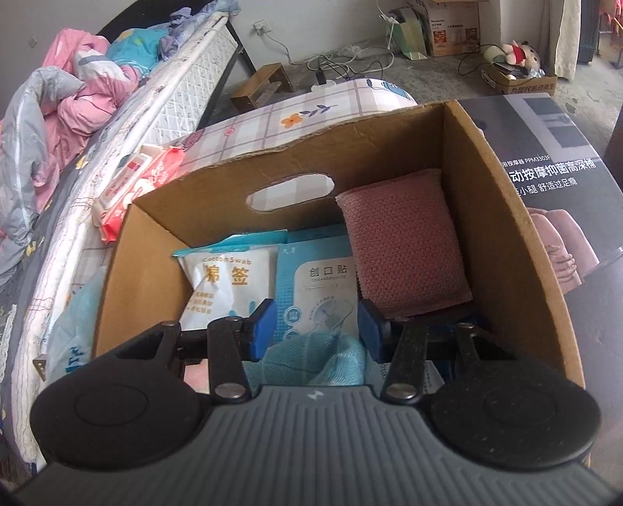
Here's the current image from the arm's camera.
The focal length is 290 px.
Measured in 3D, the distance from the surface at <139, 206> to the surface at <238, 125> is 275 millimeters.
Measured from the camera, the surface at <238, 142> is 424 millimeters away.
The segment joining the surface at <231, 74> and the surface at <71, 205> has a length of 1355 millimeters.
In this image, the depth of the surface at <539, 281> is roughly 102 millimeters.
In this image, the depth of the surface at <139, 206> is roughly 233 millimeters.
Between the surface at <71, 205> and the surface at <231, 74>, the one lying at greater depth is the surface at <231, 74>.
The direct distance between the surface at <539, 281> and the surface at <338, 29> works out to 1750 millimeters.
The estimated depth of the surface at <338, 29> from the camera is 1366 millimeters.
